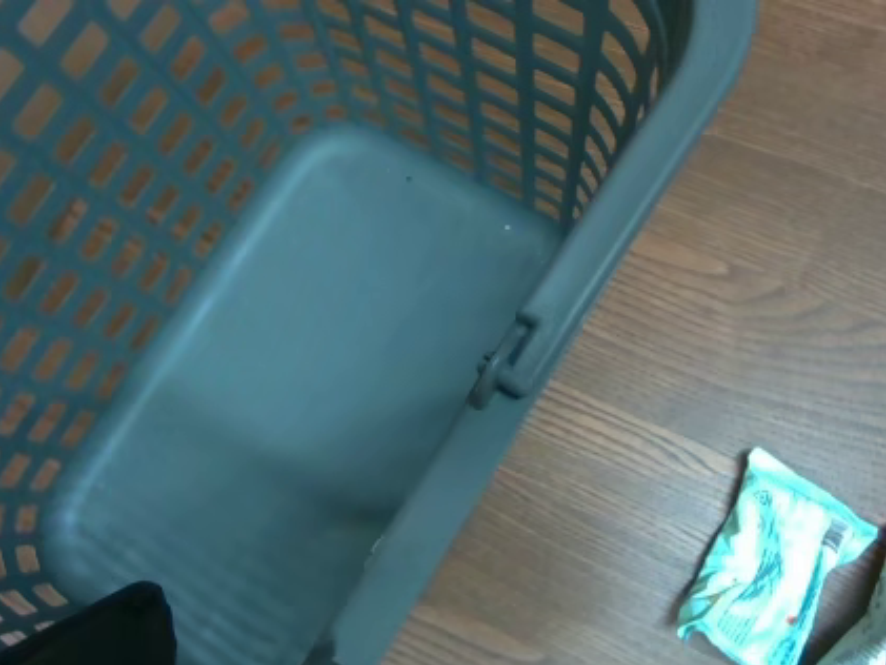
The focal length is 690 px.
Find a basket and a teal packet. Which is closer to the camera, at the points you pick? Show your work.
Basket: at (243, 224), depth ≈ 46.8 cm
Teal packet: at (794, 533), depth ≈ 40.3 cm
Depths: 40.3 < 46.8
Answer: teal packet
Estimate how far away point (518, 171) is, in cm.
42.1
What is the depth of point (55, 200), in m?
0.343
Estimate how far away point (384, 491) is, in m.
0.440
